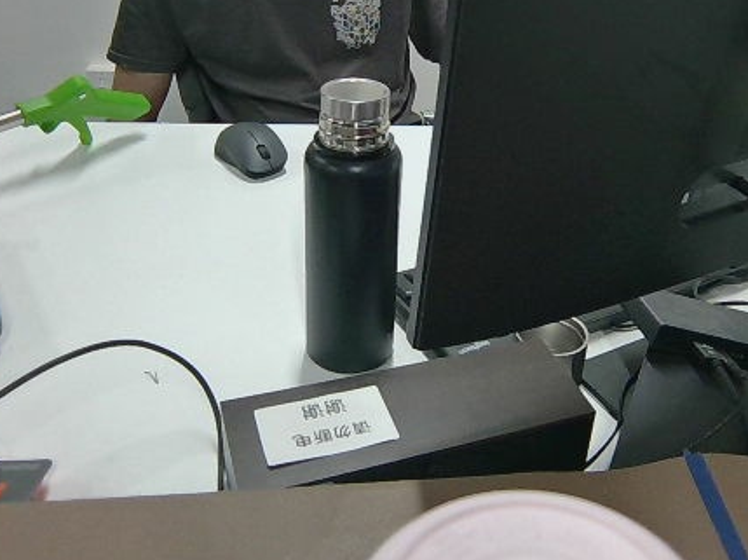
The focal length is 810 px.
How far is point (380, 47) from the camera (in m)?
1.300
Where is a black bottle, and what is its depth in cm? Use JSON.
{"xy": [353, 157], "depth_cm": 55.9}
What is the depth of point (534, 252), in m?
0.454
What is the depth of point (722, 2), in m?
0.424
